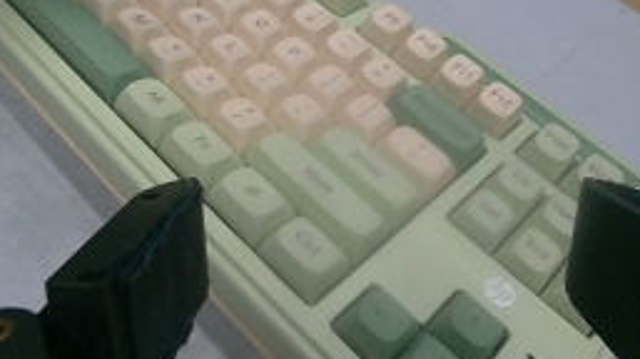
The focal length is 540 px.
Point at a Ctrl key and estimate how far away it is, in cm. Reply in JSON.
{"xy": [300, 253], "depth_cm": 15.3}
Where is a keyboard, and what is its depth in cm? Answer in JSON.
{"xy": [207, 53], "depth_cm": 19.6}
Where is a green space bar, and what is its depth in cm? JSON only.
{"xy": [88, 46], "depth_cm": 18.1}
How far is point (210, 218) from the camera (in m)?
0.161
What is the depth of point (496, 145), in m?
0.206
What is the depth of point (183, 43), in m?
0.193
